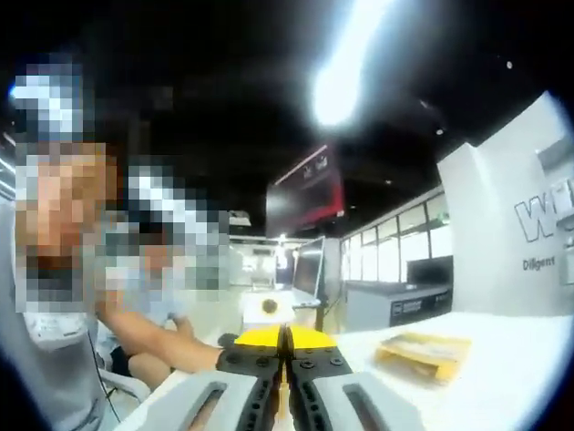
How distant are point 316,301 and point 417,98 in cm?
225.0

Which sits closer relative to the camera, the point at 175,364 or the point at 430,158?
the point at 175,364

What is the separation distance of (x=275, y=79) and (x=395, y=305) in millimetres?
2619

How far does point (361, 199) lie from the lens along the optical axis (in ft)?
12.26

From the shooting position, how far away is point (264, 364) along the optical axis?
5.7cm

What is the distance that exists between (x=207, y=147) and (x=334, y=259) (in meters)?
4.42

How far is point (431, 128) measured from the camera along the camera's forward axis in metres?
1.74

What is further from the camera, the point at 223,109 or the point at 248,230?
the point at 248,230

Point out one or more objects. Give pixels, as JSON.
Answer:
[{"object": "white table", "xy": [505, 370]}]

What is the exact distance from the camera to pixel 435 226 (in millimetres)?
2711

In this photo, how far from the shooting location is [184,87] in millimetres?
1482

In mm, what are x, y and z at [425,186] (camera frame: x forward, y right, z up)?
(2834, 2551, 600)

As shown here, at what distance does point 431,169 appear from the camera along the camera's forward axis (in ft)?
7.98

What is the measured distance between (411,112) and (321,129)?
1143 millimetres

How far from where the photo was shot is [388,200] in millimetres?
3691

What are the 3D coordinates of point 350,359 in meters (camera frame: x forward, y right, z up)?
(0.376, 0.168, -0.371)

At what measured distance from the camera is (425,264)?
8.575 ft

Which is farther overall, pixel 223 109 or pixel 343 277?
pixel 343 277
